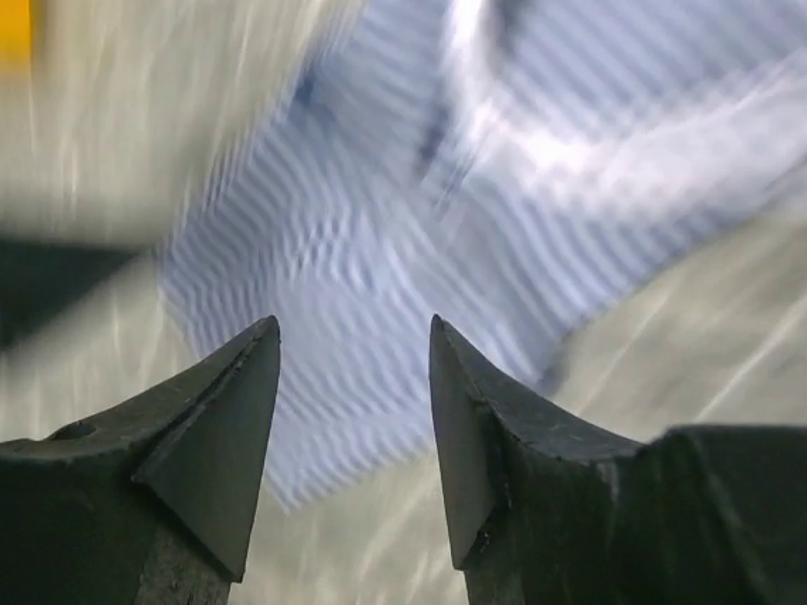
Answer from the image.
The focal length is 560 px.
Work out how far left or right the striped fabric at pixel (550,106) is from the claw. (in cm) 8.3 cm to the right
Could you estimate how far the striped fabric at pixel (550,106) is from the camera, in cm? around 24.4 cm
